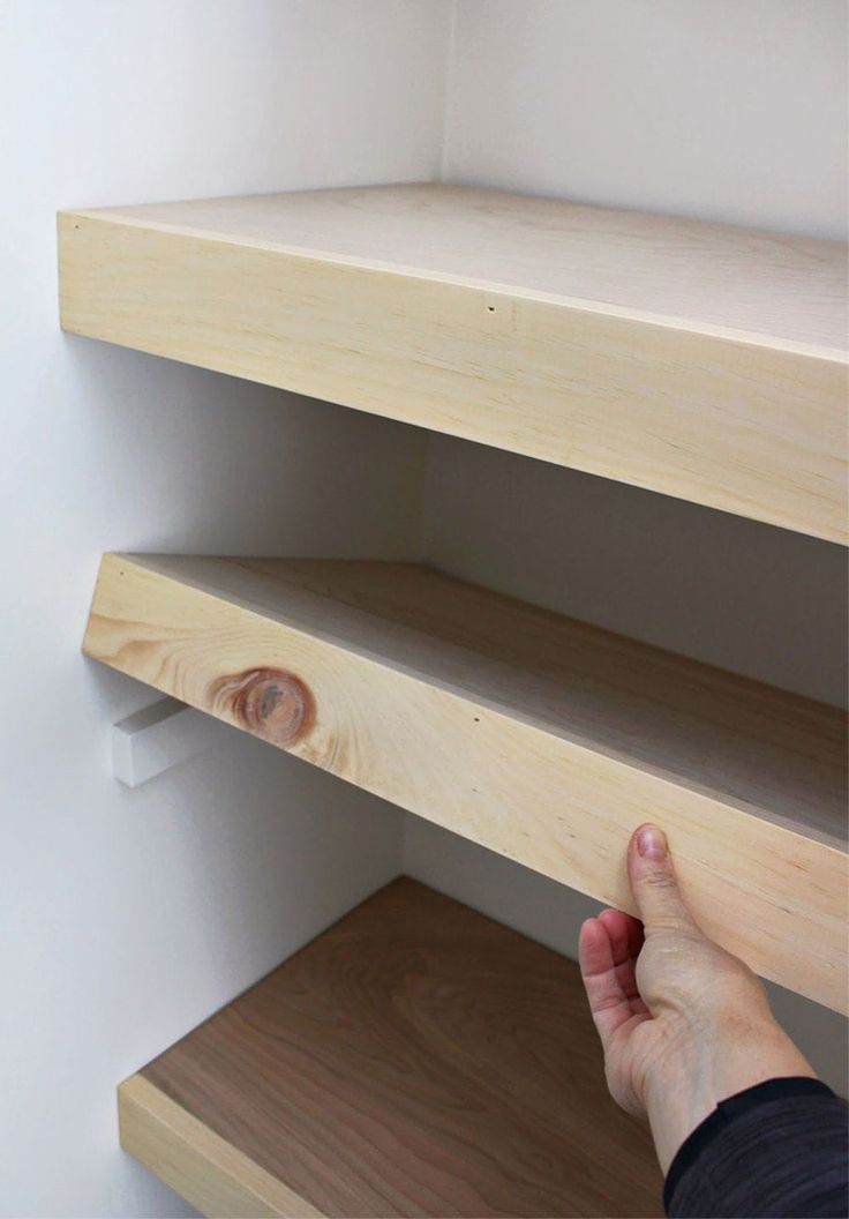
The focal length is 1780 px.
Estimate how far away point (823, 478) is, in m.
0.686
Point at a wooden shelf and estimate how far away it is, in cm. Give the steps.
Position in the image: (504, 326)
Edge pixels: (60, 246), (846, 393)
Apparent span = √((846 − 60)² + (393 − 246)²) = 800 px
Physical span ≈ 35.0 cm
Depth = focal length × physical span ÷ apparent span = 1780 × 35.0 ÷ 800 = 77.9 cm
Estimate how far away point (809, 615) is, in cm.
104.8
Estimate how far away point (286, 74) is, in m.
0.980
